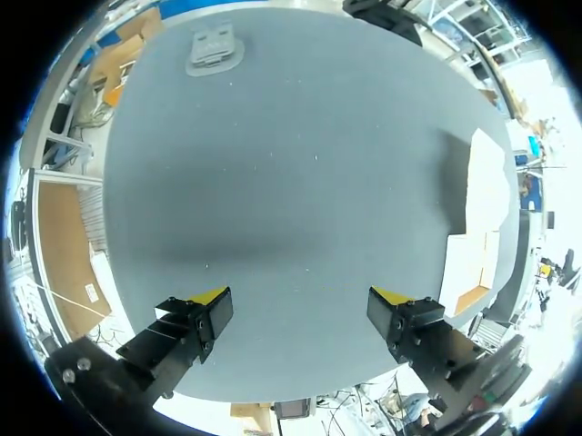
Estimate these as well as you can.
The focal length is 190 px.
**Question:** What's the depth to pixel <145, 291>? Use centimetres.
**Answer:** 17.6 centimetres.

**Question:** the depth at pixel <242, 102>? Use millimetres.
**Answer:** 184 millimetres.

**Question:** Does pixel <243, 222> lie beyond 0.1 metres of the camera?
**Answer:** Yep.

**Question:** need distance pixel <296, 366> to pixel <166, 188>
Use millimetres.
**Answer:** 289 millimetres.

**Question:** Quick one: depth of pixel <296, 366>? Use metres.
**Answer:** 0.222 metres.

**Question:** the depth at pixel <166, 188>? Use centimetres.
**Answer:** 17.6 centimetres.

